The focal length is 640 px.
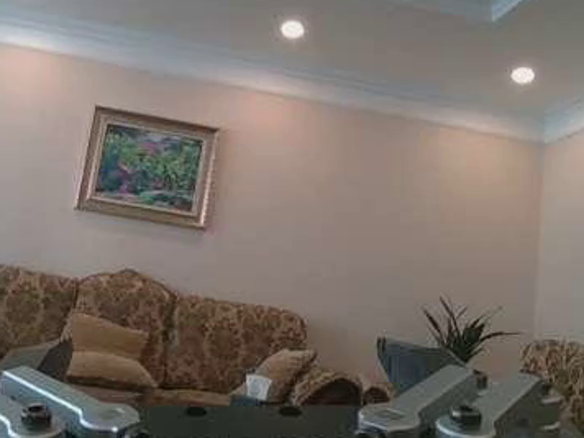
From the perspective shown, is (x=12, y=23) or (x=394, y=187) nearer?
(x=12, y=23)

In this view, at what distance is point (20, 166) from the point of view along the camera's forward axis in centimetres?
365.6

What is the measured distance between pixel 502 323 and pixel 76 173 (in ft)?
9.329

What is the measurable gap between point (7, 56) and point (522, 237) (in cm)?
350.4

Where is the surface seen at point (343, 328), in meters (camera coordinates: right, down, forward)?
(0.303, 0.672, 4.036)

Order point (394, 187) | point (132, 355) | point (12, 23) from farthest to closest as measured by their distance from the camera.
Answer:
point (394, 187), point (12, 23), point (132, 355)

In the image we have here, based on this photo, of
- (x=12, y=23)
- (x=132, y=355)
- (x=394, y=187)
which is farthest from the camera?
(x=394, y=187)

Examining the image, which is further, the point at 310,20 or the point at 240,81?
the point at 240,81

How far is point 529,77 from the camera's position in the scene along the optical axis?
4077 mm

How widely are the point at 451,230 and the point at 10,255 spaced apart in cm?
276.6

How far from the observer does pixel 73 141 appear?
3.764 metres

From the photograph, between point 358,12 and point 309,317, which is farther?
point 309,317

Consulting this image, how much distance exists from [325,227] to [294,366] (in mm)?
1196

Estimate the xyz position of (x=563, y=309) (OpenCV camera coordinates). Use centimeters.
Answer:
(161.8, 54.3, 415.4)

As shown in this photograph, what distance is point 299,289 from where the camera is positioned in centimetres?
400.3

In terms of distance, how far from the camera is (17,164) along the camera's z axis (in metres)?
3.652

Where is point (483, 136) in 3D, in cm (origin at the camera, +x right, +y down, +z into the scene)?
(126.1, -55.3, 451.1)

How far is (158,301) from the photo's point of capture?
3.518m

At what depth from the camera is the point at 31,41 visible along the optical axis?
377.6cm

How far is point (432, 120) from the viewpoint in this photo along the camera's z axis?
174.40 inches

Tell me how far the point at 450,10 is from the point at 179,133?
1.680 meters

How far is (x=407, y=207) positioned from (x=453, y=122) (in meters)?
0.691

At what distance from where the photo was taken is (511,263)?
4408 mm
